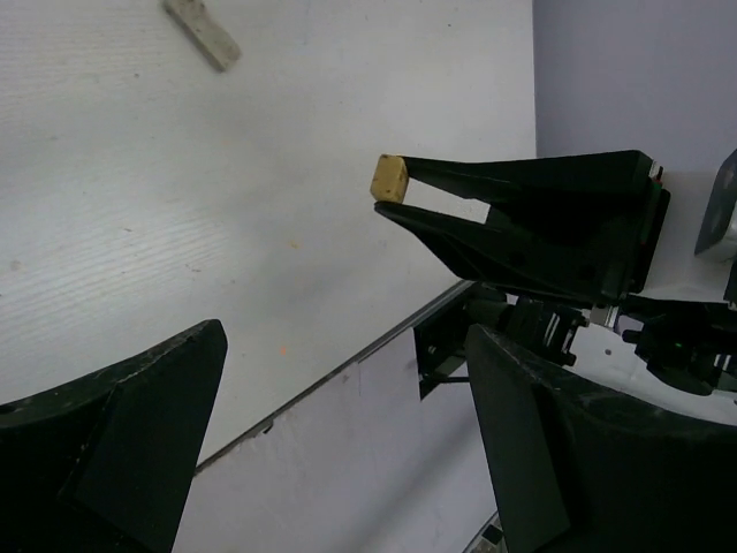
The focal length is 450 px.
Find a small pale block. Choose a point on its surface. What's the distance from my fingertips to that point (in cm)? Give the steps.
Where the fingertips would meet: pixel (343, 331), depth ≈ 14.9 cm
Small pale block: pixel (389, 181), depth ≈ 23.1 cm
Forward = object depth − fingertip depth = 23.1 − 14.9 = 8.2 cm
Right of the fingertips ≈ 2.1 cm
Down from the fingertips ≈ -6.7 cm
Total distance = √(forward² + right² + down²) = √(8.2² + 2.1² + (-6.7)²) = 10.8 cm
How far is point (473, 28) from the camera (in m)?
0.520
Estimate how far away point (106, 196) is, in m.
0.290
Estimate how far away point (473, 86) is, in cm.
54.1
